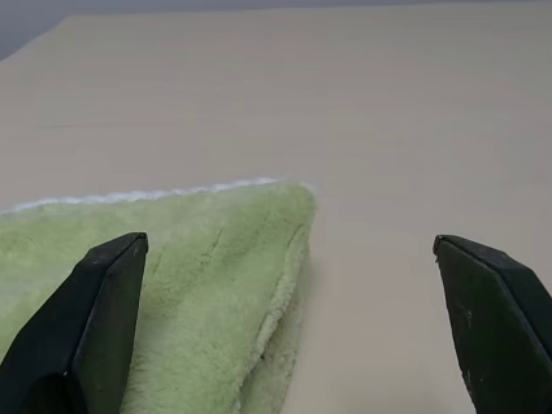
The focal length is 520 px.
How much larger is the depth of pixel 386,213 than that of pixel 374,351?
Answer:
Around 90 mm
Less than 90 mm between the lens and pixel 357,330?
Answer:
No
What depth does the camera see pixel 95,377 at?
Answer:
Around 82 mm
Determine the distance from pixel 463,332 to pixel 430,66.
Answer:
Around 485 mm
